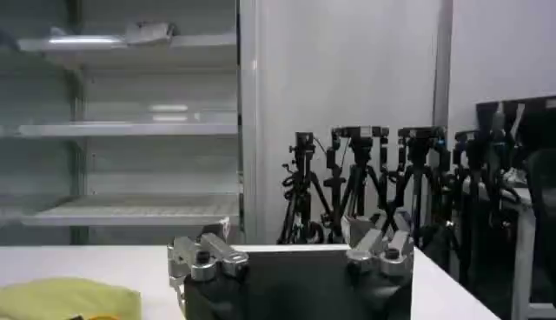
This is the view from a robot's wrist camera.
the surface at 52,121 depth (from camera): 1.35 m
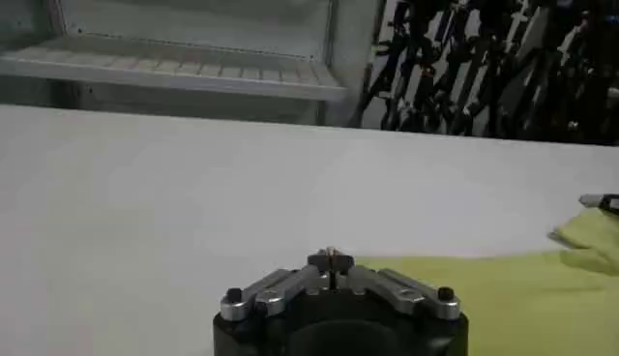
the surface at 515,14 depth (from camera): 1.24 m
